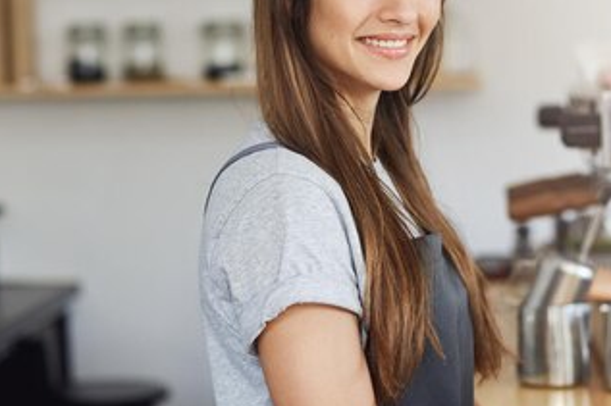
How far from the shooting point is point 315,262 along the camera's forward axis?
1.55 meters

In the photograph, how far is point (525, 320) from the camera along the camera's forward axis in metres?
2.27

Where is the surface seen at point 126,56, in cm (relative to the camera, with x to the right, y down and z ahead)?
(-51, -41, 433)

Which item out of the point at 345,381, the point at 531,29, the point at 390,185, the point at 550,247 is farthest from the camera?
the point at 531,29

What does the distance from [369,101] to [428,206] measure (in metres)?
0.17

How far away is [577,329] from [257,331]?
0.84 meters

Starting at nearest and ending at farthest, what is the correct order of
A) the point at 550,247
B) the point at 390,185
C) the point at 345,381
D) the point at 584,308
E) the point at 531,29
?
the point at 345,381, the point at 390,185, the point at 584,308, the point at 550,247, the point at 531,29

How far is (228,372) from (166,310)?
2.81 meters

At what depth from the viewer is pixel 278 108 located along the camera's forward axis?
171cm

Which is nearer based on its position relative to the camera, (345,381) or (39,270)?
(345,381)

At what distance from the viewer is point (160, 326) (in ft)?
14.7

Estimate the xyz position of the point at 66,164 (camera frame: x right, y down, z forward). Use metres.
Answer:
(-0.70, -0.11, 4.48)

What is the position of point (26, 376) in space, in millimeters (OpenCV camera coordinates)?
(-724, 449, 3983)

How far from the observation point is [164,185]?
4445 mm

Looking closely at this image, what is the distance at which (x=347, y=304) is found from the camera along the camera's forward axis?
1553 millimetres

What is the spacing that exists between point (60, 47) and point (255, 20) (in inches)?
108

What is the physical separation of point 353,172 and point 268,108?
0.12 meters

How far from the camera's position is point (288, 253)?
1.55 m

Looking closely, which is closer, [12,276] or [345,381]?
[345,381]

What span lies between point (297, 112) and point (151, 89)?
253 cm

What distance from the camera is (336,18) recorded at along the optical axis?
5.72 feet

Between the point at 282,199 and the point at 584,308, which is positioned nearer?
the point at 282,199

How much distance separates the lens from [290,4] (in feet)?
5.74
